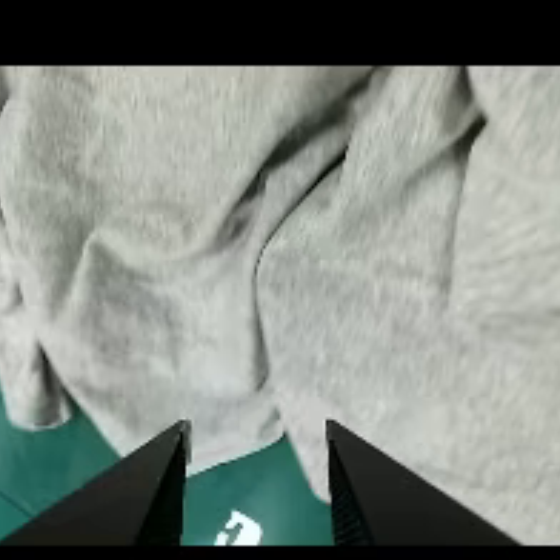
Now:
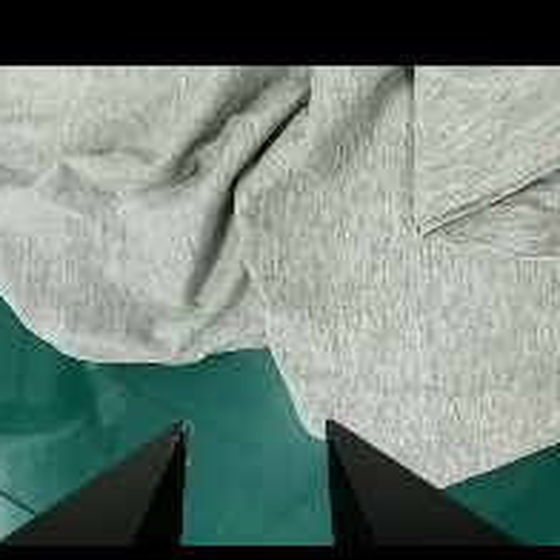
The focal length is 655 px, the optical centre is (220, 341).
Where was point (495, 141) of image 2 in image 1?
[553, 252]
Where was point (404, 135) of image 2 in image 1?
[444, 216]
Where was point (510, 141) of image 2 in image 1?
out of view
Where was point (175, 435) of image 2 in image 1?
on the gripper
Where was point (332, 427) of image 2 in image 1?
on the gripper
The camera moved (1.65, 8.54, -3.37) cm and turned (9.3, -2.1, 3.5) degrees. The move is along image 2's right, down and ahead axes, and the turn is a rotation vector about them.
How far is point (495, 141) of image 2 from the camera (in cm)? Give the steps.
Match in image 1: (553, 252)
Lens distortion: small
Corrected for the turn = (553, 252) rotated by (-9.3, 2.1, -3.5) degrees = (577, 337)
Shift in y = 337 - 141 = 196 px
Pixels from centre = 337 - 341 = -4 px
Depth = (focal length * move down - pixels from centre * move ahead) / shift = (655 * 8.54 - (-4) * (-3.37)) / 196 = (5593.7 - 13.48) / 196 = 5580.22 / 196 = 28.5 cm
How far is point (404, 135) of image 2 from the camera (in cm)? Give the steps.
Match in image 1: (444, 216)
Lens distortion: small
Corrected for the turn = (444, 216) rotated by (-9.3, 2.1, -3.5) degrees = (462, 309)
Shift in y = 309 - 135 = 174 px
Pixels from centre = 309 - 341 = -32 px
Depth = (focal length * move down - pixels from centre * move ahead) / shift = (655 * 8.54 - (-32) * (-3.37)) / 174 = (5593.7 - 107.84) / 174 = 5485.86 / 174 = 31.5 cm
